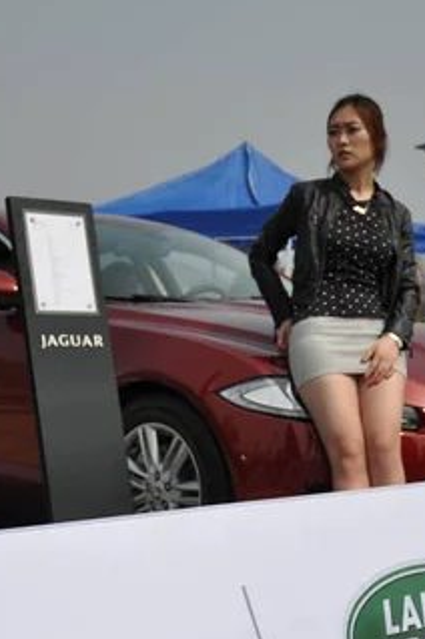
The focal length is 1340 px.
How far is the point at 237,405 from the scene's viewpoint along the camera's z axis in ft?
15.4

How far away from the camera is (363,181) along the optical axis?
4413mm

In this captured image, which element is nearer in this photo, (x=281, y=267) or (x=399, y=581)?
(x=399, y=581)

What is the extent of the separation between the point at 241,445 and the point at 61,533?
2437 mm

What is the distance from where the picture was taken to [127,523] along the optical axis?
2.36m

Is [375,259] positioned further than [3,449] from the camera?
No

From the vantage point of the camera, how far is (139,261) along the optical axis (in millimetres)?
5832

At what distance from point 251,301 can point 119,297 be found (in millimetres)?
560

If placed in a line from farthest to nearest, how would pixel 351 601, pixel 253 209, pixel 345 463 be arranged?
pixel 253 209
pixel 345 463
pixel 351 601

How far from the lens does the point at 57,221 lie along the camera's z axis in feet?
14.8

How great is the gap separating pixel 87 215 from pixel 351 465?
1289 millimetres

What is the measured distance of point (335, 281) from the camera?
4.35 m

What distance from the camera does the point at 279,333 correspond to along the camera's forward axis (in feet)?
15.0

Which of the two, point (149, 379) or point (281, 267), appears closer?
point (149, 379)

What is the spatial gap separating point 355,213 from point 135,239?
70.1 inches

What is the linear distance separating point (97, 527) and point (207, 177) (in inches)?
505

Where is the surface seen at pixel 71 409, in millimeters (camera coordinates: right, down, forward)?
(-466, 297, 4406)

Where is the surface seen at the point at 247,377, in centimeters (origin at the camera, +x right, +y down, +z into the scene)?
(12, 20, 471)

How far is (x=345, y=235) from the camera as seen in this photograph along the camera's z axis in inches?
171

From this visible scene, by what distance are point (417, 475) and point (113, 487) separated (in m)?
1.06

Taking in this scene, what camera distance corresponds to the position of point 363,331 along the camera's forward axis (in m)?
4.30

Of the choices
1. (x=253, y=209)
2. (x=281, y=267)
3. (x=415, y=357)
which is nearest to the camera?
(x=415, y=357)

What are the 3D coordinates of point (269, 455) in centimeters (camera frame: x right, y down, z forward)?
(20, 47, 458)
